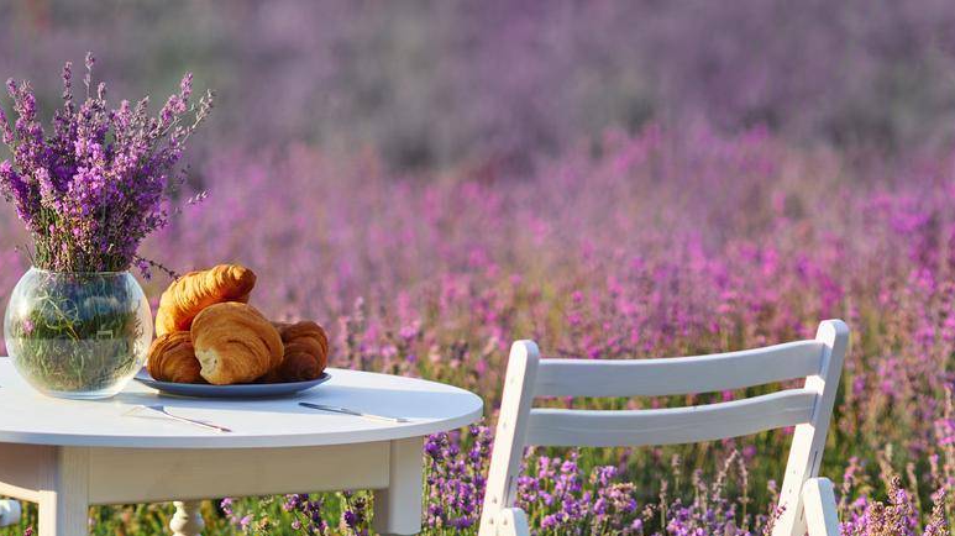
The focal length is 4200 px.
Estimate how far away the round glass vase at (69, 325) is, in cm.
735.2
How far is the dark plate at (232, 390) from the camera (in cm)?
739.5
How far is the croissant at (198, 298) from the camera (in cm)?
764.6
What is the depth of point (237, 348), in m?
7.40
